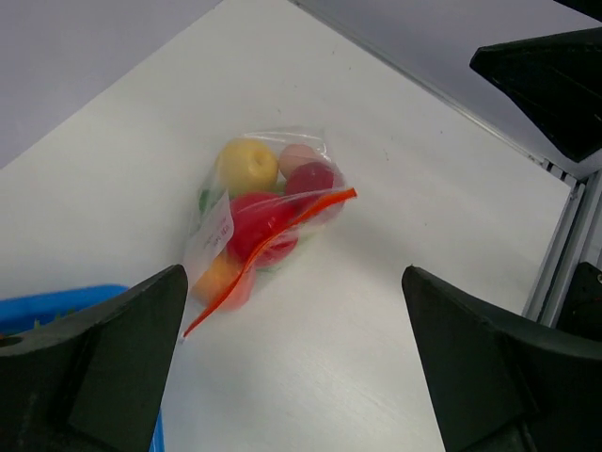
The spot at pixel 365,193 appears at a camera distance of 22.3 inches.
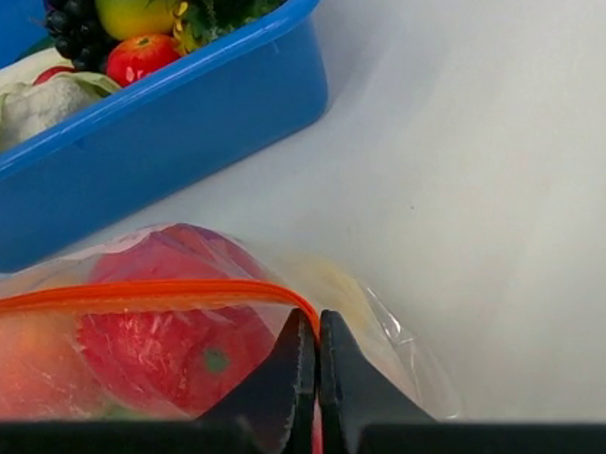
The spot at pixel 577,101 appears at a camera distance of 15.8 inches.
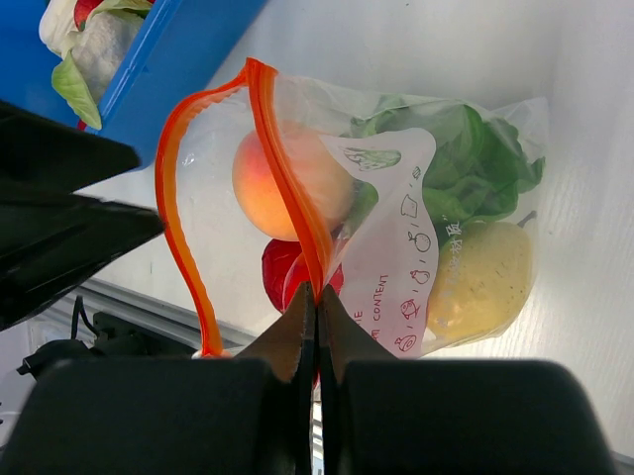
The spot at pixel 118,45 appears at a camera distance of 13.5 inches.
